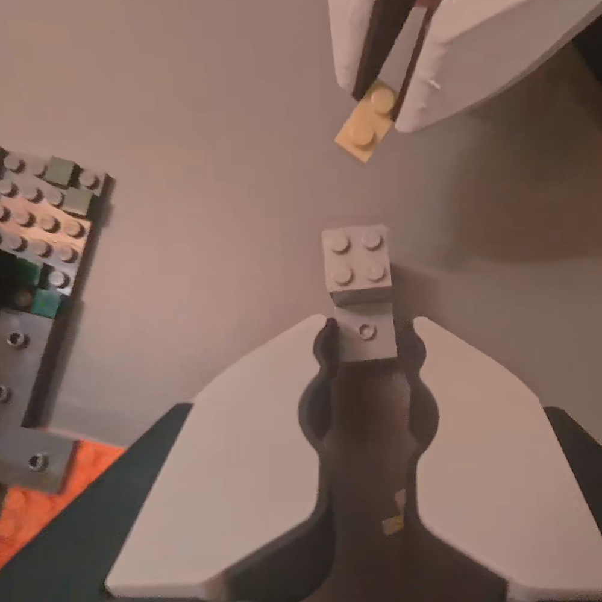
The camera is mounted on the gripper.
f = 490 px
closest to cam between point x=490, y=550 and point x=517, y=157?
(A) point x=490, y=550
(B) point x=517, y=157
(A) point x=490, y=550
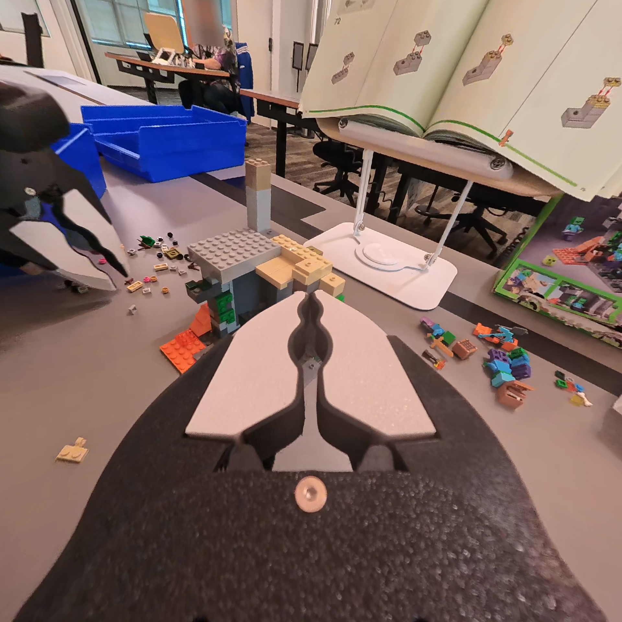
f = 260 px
closest to cam between point x=213, y=338 and point x=526, y=291?
(A) point x=213, y=338
(B) point x=526, y=291
(A) point x=213, y=338
